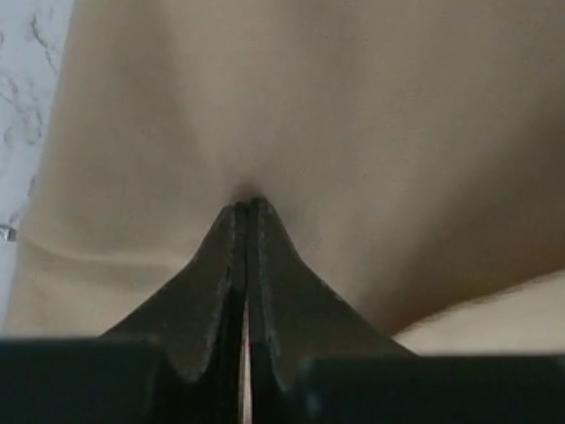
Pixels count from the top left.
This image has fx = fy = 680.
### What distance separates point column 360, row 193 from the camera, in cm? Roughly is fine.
15 cm.

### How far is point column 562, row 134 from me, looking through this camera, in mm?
137 mm.

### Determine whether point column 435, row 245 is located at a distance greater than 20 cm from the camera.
No.

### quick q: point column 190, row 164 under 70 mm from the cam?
No.

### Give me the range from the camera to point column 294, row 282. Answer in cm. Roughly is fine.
10 cm.

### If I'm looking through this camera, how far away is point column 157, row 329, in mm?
84 mm.

